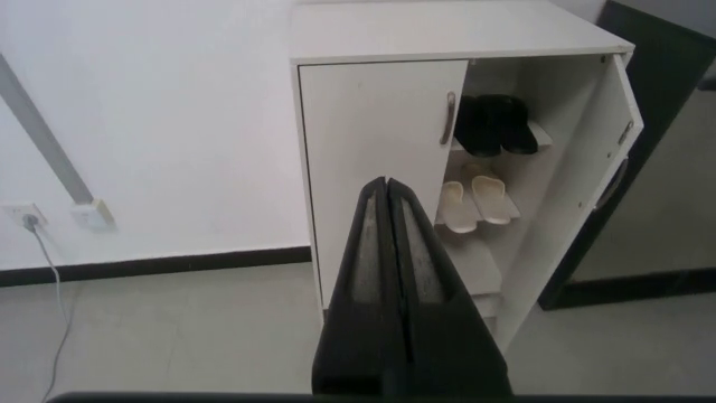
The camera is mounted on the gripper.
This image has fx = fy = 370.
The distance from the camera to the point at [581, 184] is twenty-five inches.
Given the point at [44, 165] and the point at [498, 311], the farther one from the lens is the point at [498, 311].
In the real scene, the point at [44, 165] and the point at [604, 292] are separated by fifty-six inches, point to point.
